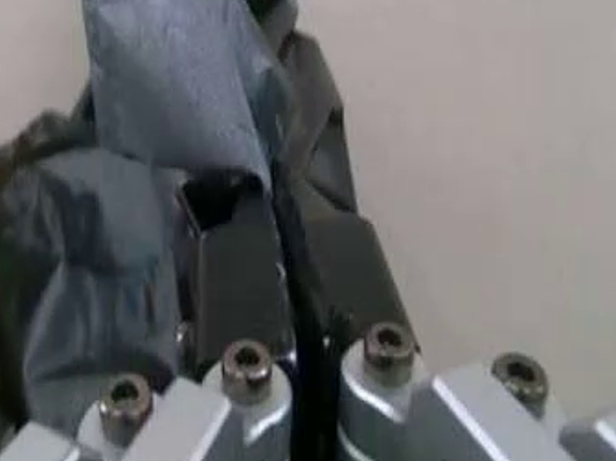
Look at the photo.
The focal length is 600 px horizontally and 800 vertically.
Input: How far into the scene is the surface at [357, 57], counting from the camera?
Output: 45.2 centimetres from the camera.
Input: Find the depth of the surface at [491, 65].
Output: Estimated at 45.3 centimetres.
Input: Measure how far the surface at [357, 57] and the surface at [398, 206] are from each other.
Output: Approximately 9.1 centimetres.
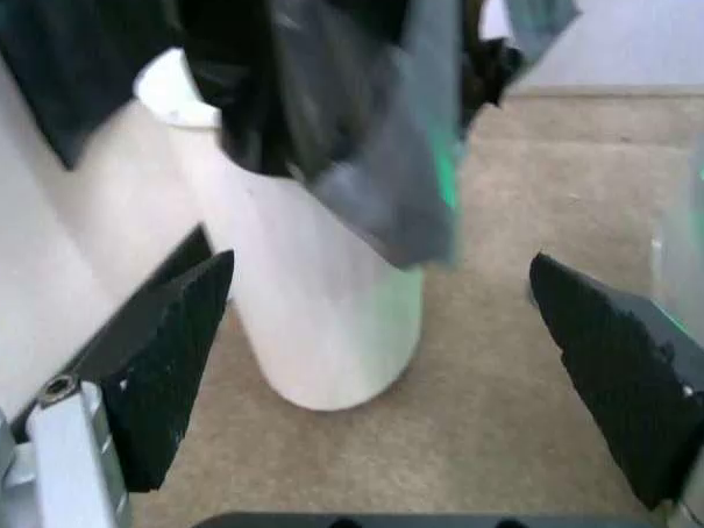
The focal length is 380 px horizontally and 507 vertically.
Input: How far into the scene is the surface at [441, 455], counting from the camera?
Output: 35.7 centimetres from the camera.
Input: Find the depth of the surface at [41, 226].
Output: Estimated at 39.9 centimetres.
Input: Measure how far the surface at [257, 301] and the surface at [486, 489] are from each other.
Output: Approximately 23.6 centimetres.
